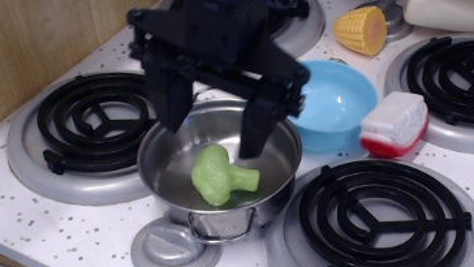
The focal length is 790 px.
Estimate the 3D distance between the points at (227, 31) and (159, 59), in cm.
5.2
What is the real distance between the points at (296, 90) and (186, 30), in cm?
6.3
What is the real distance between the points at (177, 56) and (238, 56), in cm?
4.4
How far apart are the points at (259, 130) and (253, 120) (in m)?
0.008
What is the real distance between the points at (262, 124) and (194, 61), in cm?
5.0
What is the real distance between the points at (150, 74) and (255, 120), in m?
0.06
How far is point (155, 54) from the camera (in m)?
0.42
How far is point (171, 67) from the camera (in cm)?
42.6
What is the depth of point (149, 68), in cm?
42.3
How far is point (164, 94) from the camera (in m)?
0.43
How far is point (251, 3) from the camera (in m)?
0.40
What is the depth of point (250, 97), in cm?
41.8
